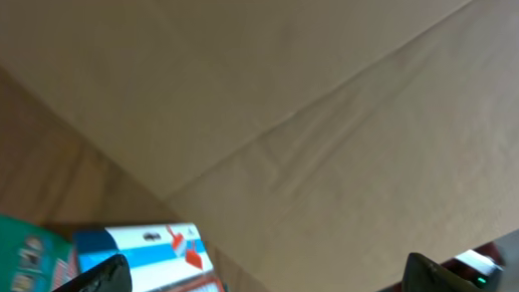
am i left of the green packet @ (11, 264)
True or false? false
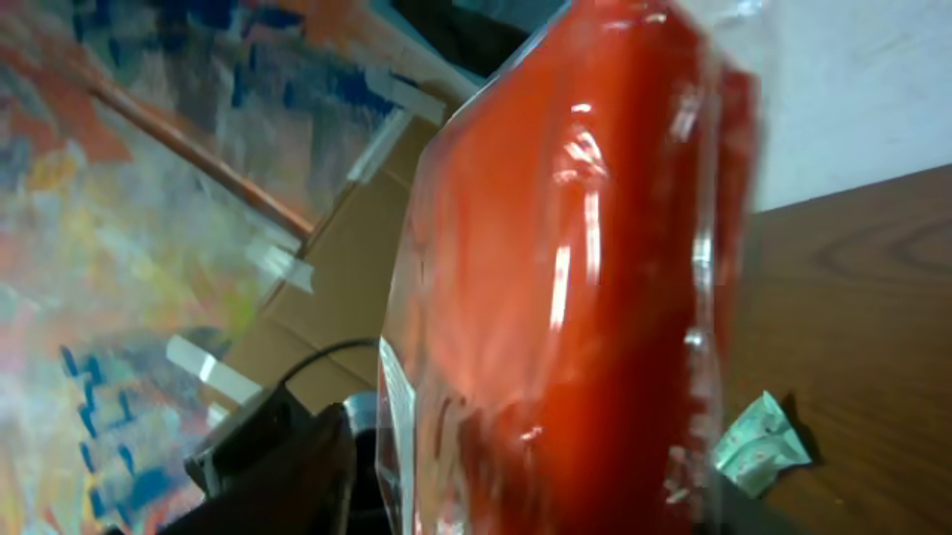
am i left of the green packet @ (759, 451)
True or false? true
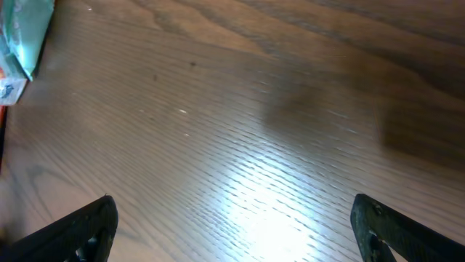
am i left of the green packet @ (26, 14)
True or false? false
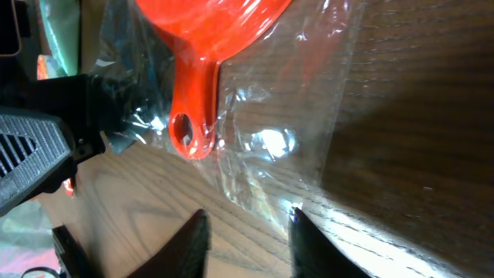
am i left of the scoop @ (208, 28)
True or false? false
